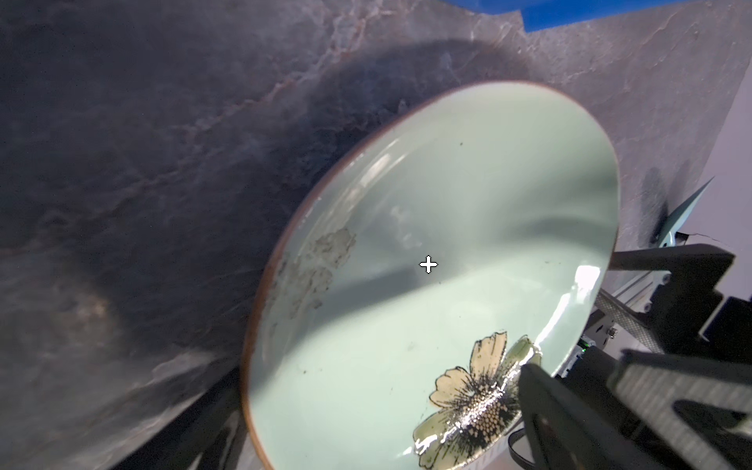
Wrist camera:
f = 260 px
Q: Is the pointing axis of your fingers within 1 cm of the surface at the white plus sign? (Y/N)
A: N
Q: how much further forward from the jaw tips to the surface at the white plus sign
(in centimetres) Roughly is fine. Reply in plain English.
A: Approx. 3 cm.
